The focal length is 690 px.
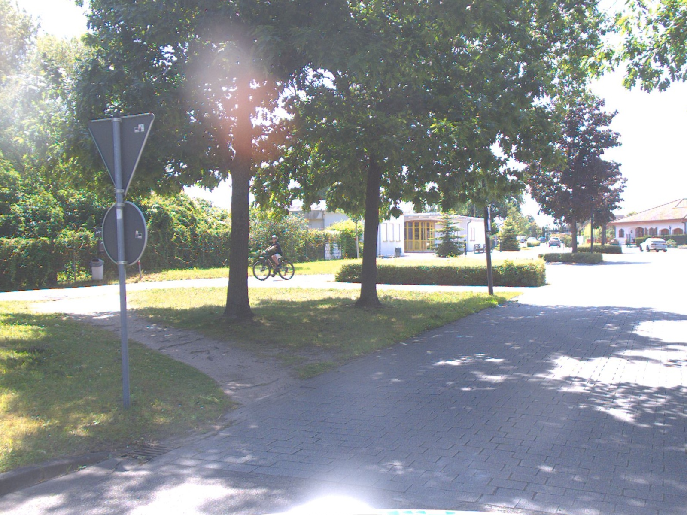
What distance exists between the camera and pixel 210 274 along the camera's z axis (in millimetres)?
27272

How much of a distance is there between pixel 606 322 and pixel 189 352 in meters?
7.38

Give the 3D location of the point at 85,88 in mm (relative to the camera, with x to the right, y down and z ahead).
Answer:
(-3960, -2484, 10763)

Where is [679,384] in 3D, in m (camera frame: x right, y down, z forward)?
(3.67, 1.32, 7.48)

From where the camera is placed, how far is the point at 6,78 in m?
10.6

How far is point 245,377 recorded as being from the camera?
28.1ft

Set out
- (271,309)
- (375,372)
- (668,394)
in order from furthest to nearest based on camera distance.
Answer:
(271,309) → (375,372) → (668,394)

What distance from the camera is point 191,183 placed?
14.6 metres

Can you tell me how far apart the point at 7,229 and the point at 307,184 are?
14596 mm

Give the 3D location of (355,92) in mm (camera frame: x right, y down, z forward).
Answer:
(220, -2949, 12992)

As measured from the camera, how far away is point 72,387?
7699 millimetres

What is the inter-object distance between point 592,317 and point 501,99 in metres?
4.35

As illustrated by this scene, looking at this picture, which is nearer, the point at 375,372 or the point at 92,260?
the point at 375,372

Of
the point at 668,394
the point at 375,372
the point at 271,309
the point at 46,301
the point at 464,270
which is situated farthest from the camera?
the point at 464,270

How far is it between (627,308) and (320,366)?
857 cm

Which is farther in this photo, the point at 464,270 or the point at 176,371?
the point at 464,270

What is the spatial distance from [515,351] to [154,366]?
493 cm

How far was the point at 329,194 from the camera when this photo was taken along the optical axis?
17.3 m

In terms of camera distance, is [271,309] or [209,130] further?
[271,309]

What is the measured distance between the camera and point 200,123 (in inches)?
538

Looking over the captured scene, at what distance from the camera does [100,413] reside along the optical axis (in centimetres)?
652

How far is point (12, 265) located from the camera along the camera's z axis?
2489 cm

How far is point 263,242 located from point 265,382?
24.5 m
